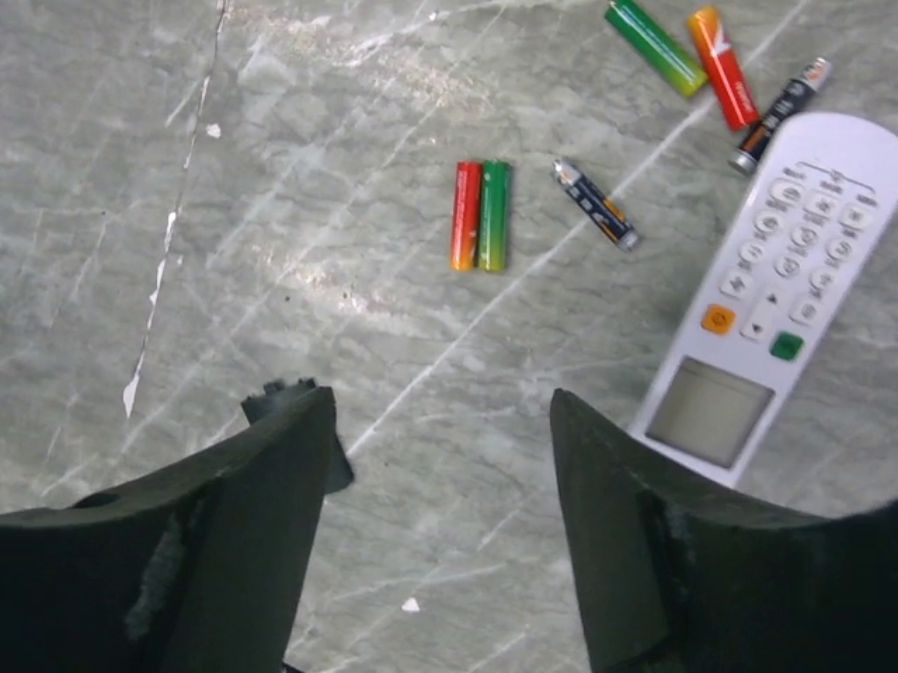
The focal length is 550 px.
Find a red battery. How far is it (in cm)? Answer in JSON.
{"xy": [469, 171], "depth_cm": 21.6}
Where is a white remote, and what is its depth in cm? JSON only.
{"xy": [821, 199], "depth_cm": 18.4}
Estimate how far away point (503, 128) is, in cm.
21.8
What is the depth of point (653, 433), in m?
0.217
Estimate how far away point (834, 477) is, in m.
0.229
